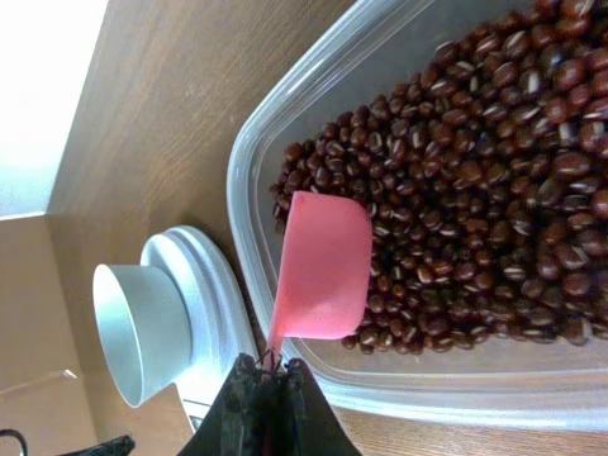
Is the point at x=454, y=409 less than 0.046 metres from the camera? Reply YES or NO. NO
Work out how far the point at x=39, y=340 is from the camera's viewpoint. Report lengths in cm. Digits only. 96.9
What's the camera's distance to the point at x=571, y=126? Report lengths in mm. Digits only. 111
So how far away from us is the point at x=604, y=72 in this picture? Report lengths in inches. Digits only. 4.0
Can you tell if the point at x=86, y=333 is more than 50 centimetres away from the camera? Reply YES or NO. YES
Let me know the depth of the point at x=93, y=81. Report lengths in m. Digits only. 0.562
